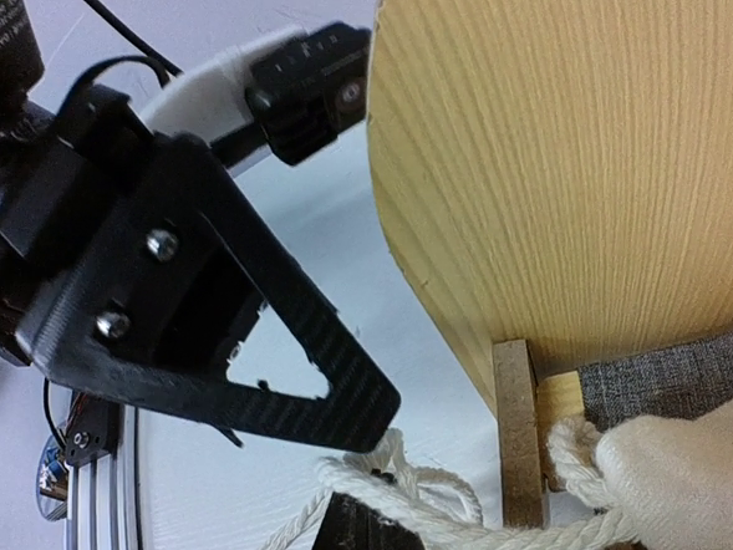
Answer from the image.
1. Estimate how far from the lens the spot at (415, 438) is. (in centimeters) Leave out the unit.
20.1
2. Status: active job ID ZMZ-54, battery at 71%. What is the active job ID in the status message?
The active job ID is ZMZ-54.
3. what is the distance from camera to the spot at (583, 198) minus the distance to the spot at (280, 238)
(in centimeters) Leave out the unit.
-27.8
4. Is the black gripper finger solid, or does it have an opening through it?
It has a roughly triangular opening through it.
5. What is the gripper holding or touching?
It appears to be gripping a white rope.
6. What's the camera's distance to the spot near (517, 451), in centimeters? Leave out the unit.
8.9
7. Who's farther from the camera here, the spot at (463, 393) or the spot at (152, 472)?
spot at (152, 472)
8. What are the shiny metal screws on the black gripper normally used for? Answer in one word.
Fastening
